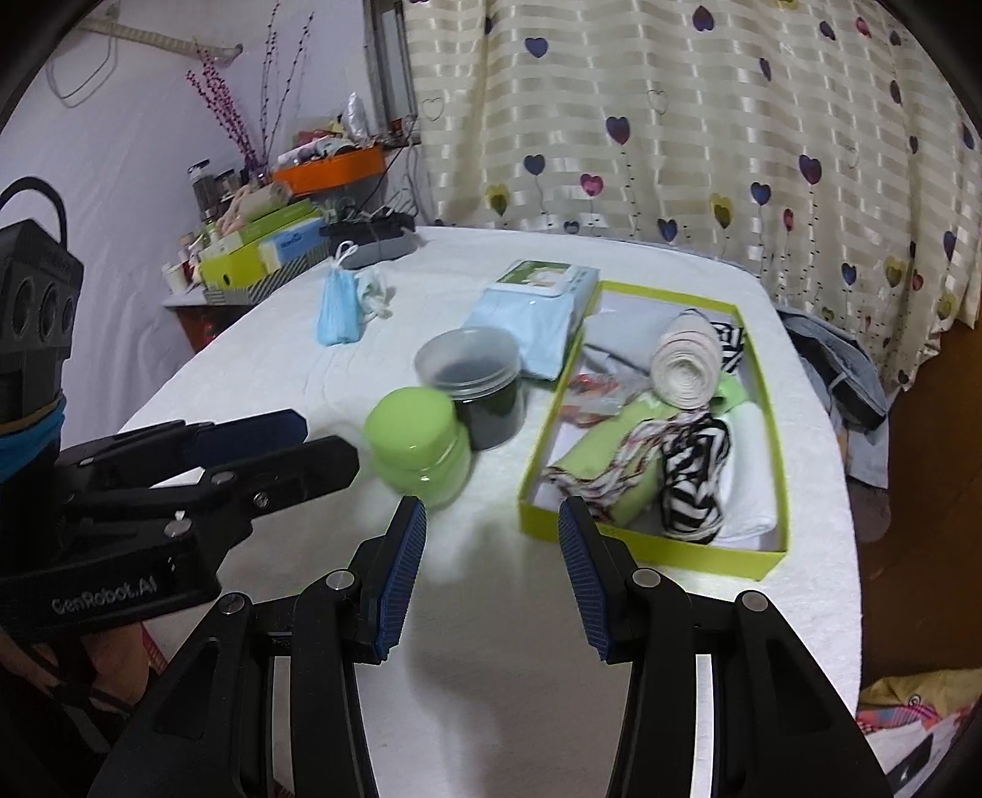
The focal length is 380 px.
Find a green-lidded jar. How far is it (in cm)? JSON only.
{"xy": [414, 433], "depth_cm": 19.7}
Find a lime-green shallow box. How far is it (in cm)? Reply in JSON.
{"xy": [540, 522], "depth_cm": 19.5}
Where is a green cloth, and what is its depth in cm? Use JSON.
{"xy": [595, 450], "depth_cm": 20.3}
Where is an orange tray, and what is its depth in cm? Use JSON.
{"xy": [318, 175], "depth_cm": 71.9}
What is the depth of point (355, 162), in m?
0.735
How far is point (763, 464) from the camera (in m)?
0.181
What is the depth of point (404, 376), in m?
0.336
